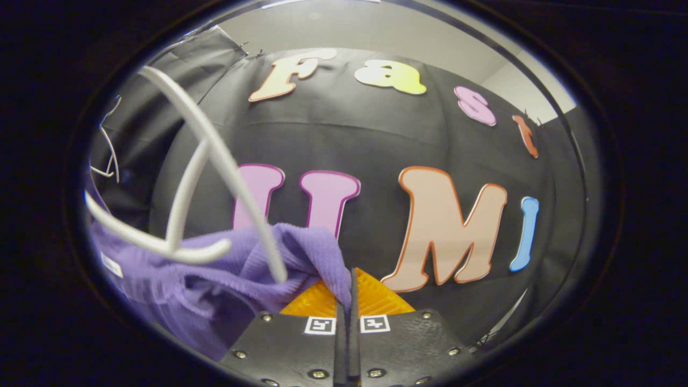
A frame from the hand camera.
1. whats closer to the camera the spot at pixel (352, 132) or the spot at pixel (365, 296)
the spot at pixel (365, 296)
2. Okay, how far behind the spot at pixel (418, 211) does the spot at pixel (228, 104) sit?
89mm
3. Check if the spot at pixel (452, 256) is closer to camera than the spot at pixel (352, 86).
yes
4. Please determine how far apart the spot at pixel (352, 132) and the spot at pixel (418, 211) are.
238mm
